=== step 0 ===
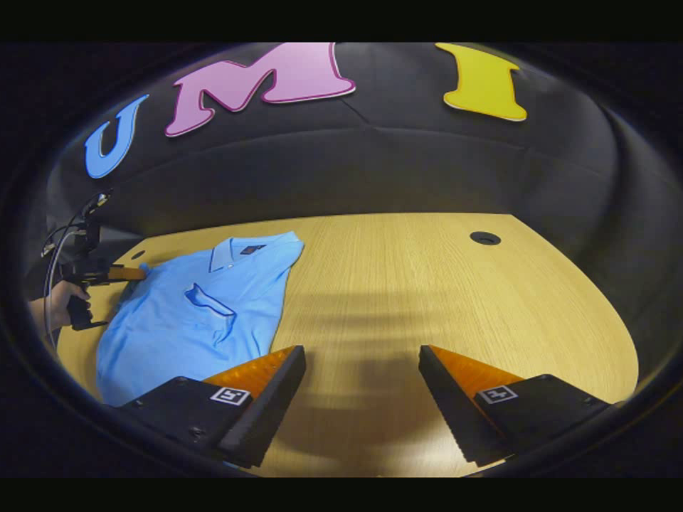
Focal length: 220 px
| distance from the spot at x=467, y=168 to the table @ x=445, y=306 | 35.3 cm |
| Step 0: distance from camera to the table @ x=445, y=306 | 19.9 cm |
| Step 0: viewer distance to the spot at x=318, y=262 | 30.1 cm |
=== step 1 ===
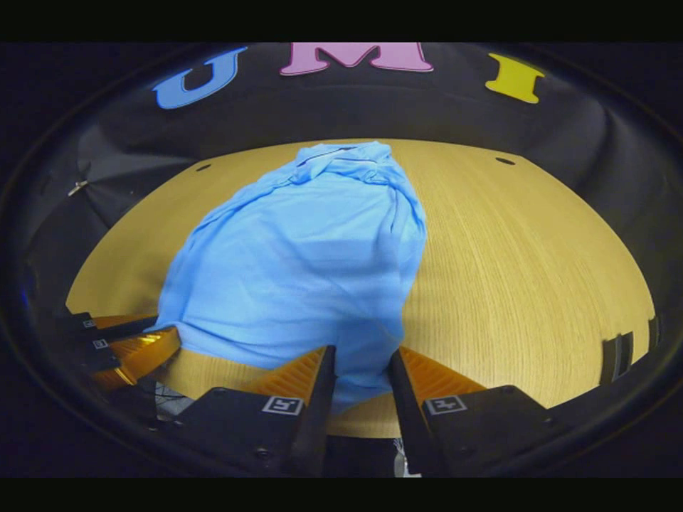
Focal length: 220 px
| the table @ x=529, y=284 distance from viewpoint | 15.4 cm |
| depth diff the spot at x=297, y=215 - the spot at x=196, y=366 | 11.8 cm |
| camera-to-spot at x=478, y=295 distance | 15.9 cm |
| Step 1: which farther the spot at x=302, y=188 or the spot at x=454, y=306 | the spot at x=302, y=188 |
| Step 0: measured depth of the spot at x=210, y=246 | 40.9 cm |
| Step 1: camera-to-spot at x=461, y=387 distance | 7.1 cm |
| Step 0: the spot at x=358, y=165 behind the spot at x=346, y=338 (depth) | 21.1 cm |
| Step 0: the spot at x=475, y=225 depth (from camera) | 38.0 cm |
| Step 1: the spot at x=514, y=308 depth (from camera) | 14.1 cm |
